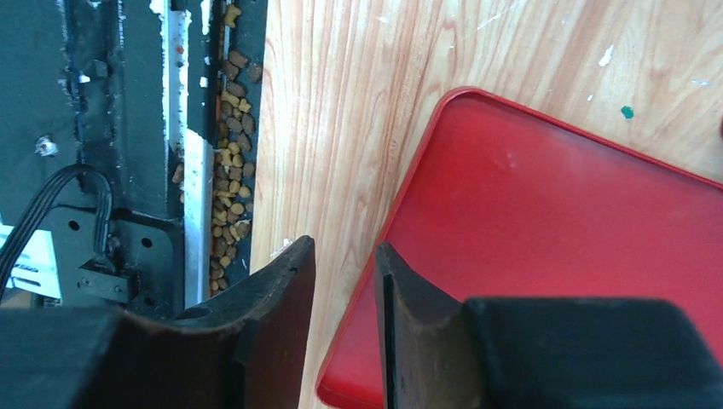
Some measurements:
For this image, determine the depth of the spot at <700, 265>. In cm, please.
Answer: Roughly 17.2 centimetres
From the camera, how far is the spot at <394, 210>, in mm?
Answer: Roughly 171 millimetres
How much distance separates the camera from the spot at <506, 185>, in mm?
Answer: Roughly 166 millimetres
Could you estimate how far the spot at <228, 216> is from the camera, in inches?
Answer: Roughly 8.3 inches
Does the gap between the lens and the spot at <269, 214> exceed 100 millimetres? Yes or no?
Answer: Yes
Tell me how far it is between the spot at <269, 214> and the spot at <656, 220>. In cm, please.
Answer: Roughly 18.3 centimetres
